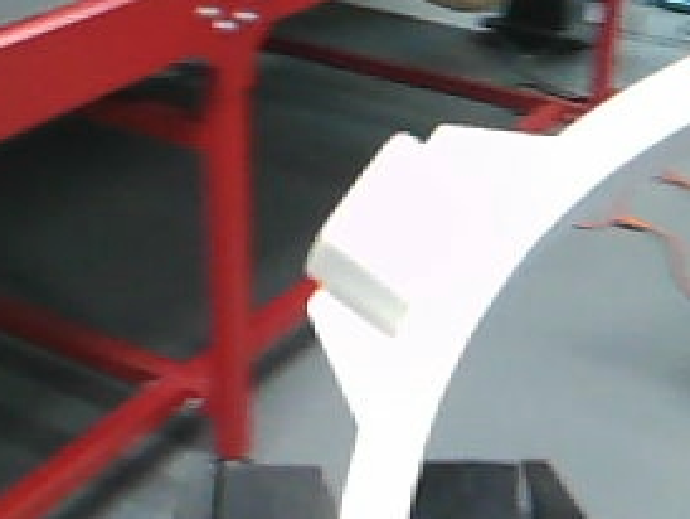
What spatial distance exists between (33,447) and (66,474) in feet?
0.901

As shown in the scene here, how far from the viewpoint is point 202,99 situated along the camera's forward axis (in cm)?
149.1

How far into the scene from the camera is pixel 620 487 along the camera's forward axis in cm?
178.3

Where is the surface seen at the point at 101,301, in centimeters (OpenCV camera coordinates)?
(-42.8, 7.3, 221.1)

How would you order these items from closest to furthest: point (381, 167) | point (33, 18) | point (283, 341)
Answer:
point (381, 167) → point (33, 18) → point (283, 341)

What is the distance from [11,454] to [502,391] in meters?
0.756

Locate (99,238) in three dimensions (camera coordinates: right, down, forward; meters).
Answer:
(-0.475, -0.042, 2.425)

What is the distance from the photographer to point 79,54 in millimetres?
1244

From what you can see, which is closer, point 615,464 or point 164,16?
point 164,16

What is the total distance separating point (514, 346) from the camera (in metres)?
2.118

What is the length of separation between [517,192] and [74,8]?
1168 mm

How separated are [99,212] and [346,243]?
2.429 m

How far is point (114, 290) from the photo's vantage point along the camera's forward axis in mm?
2238

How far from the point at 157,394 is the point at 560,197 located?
163.3 cm

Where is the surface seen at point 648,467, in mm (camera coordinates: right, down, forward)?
(443, 303, 1824)

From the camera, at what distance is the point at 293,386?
2.011 m

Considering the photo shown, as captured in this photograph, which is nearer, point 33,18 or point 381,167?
point 381,167

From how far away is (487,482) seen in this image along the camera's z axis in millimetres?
108

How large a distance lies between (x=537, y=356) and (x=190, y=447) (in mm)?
618

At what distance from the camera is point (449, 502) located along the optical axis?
0.345 ft

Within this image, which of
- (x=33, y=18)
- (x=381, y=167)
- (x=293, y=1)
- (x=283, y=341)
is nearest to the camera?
(x=381, y=167)

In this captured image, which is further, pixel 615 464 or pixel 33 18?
pixel 615 464

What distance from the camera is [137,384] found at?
1789mm
